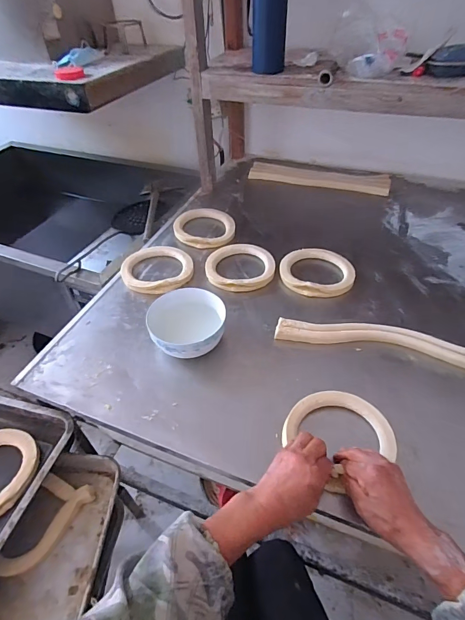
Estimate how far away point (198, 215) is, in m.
1.006
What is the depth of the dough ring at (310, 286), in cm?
87.6
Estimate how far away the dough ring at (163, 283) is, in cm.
92.2
